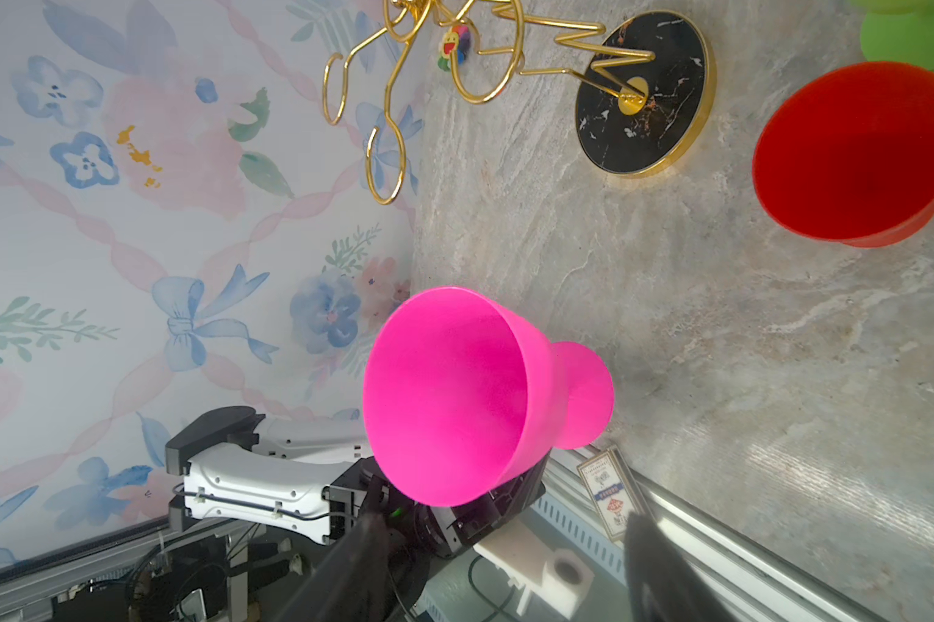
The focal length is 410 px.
A horizontal scan of the image sees the red cup at pixel (862,144) before the pink cup at pixel (456,399). At which edge, left or right, does the scan finish?
Answer: left
In this photo, which way should my eyes move to go from the red cup at pixel (862,144) to the pink cup at pixel (456,399), left or right?
Answer: left
